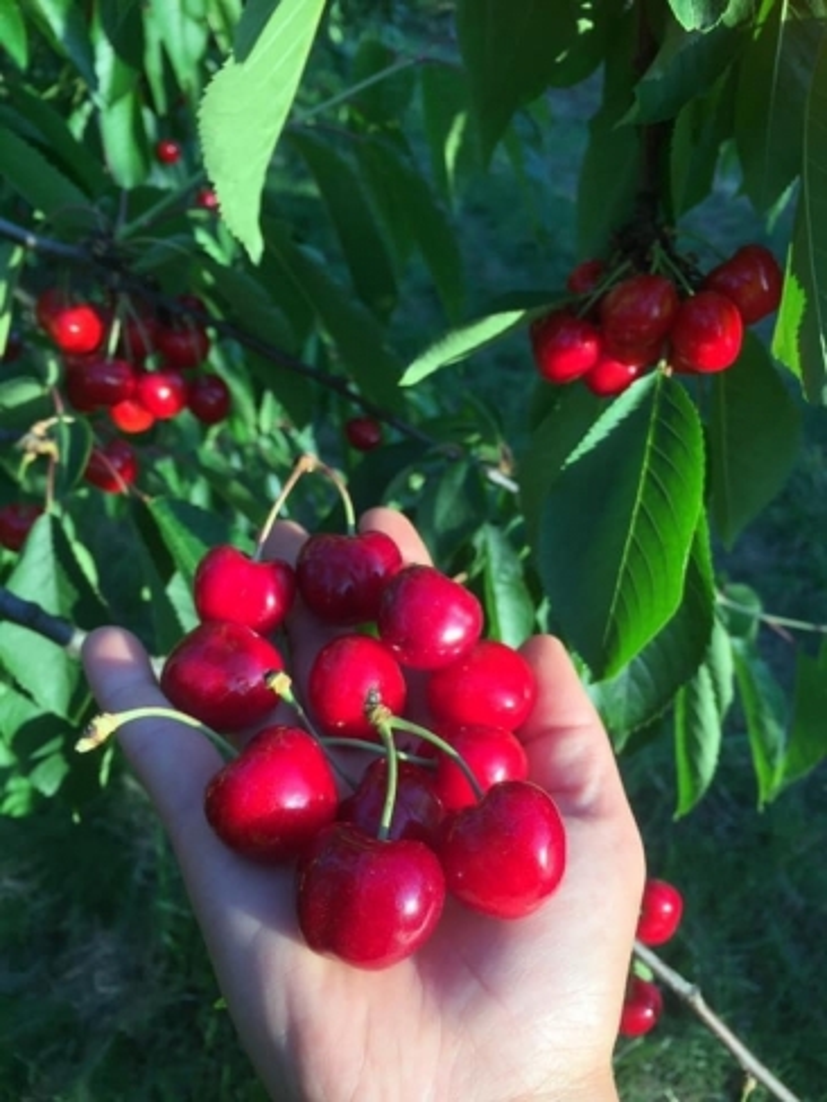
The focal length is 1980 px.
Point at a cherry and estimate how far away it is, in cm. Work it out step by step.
Position in the image: (369, 897)
Edges: (299, 886), (441, 908)
Span in the image = √((441 - 299)² + (908 - 886)²) = 144 px
Actual span ≈ 2.7 cm
Depth = focal length × actual span / span in the image = 1980 × 2.7 / 144 = 37.1 cm
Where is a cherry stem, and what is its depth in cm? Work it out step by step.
Position in the image: (145, 714)
Edges: (86, 726), (233, 746)
Span in the image = √((233 - 86)² + (746 - 726)²) = 148 px
Actual span ≈ 2.8 cm
Depth = focal length × actual span / span in the image = 1980 × 2.8 / 148 = 37.5 cm
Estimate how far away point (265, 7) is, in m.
0.329
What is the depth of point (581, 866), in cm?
40.5
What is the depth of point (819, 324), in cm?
36.5
